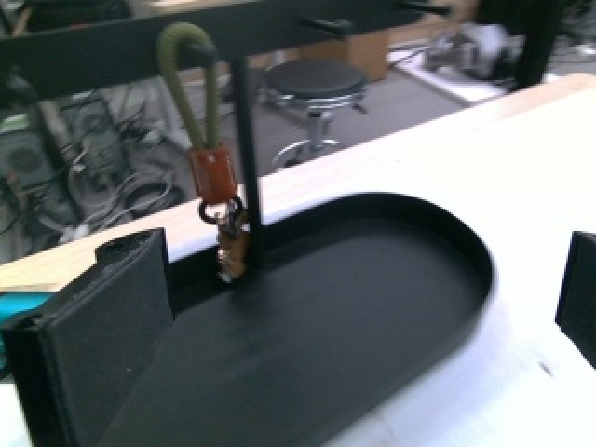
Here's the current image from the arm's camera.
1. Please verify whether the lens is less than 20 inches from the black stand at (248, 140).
Yes
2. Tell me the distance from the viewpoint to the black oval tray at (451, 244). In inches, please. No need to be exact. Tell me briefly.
Around 13 inches.
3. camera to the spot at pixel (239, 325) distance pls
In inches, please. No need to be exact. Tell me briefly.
The camera is 11 inches from the spot at pixel (239, 325).
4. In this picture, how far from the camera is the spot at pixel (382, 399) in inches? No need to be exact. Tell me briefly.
9 inches from the camera.
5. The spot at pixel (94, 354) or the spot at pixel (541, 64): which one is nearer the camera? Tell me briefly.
The spot at pixel (94, 354) is closer to the camera.
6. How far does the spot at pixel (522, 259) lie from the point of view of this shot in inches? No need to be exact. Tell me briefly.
Looks like 13 inches.
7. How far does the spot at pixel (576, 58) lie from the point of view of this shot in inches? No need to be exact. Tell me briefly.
About 109 inches.
